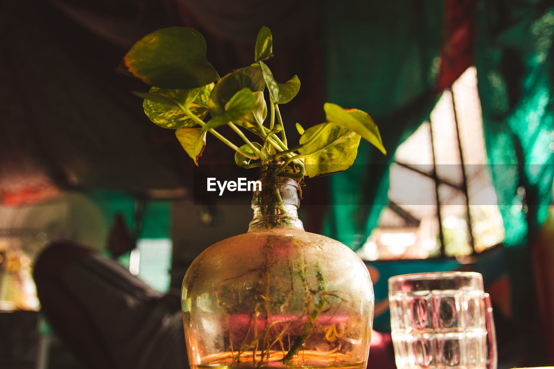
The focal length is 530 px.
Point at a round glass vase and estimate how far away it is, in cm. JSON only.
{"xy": [278, 295], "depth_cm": 31.7}
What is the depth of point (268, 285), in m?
0.32
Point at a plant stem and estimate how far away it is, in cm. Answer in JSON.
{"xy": [215, 133], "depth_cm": 35.7}
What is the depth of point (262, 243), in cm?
33.2
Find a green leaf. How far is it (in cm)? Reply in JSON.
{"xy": [170, 59], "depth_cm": 33.2}
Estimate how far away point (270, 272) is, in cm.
32.0
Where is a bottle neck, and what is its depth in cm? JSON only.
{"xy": [276, 205], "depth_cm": 35.8}
